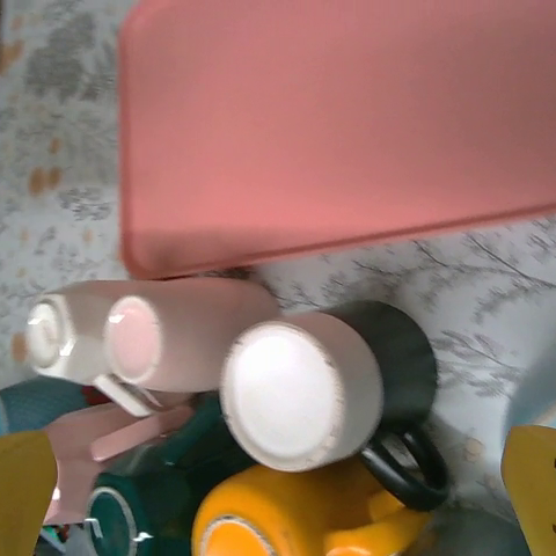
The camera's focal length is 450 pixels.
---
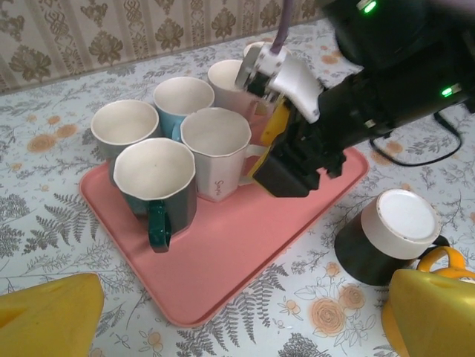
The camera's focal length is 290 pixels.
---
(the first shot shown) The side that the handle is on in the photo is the right.
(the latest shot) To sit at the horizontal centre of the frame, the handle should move right.
